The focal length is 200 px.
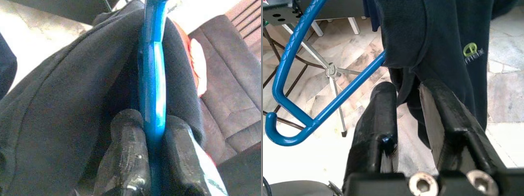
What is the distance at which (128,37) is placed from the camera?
0.351 feet

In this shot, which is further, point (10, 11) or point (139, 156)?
point (10, 11)

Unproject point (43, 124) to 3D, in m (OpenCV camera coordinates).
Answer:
(-0.051, 0.016, 0.113)

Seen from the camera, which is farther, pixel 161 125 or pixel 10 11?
pixel 10 11

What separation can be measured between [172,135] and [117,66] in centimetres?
5.5

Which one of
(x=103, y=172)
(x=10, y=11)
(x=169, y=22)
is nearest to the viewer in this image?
(x=103, y=172)

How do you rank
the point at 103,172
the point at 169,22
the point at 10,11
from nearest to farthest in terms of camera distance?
the point at 103,172 < the point at 169,22 < the point at 10,11

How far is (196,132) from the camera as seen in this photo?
0.088 m

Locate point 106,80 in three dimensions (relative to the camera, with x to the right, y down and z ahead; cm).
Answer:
(-1.4, -1.0, 11.2)

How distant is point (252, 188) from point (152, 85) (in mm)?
488

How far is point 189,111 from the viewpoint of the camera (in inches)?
3.63

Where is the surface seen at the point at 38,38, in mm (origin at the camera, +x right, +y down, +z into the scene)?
(-531, -342, 1132)

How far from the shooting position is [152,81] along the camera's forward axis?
0.260 ft

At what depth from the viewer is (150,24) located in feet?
0.264

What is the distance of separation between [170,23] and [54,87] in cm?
7.1

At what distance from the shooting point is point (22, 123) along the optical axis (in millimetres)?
112

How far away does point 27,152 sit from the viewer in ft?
0.390

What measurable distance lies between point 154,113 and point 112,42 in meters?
0.049

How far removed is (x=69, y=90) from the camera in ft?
0.352

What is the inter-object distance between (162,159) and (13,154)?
0.095 metres

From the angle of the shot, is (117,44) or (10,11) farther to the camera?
(10,11)

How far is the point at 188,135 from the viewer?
2.85 inches

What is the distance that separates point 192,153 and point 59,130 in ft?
0.267
